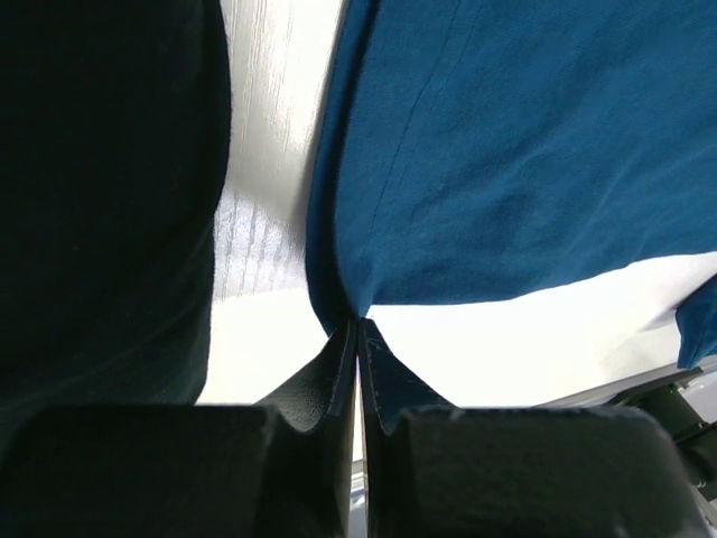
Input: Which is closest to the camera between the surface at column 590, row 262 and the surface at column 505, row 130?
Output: the surface at column 505, row 130
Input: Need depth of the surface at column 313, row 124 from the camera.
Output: about 111 mm
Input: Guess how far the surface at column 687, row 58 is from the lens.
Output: about 138 mm
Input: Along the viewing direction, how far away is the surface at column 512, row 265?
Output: about 184 mm
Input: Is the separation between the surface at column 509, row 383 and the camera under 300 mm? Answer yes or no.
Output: no
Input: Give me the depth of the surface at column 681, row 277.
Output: about 310 mm
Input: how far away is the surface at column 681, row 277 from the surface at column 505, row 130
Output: about 260 mm
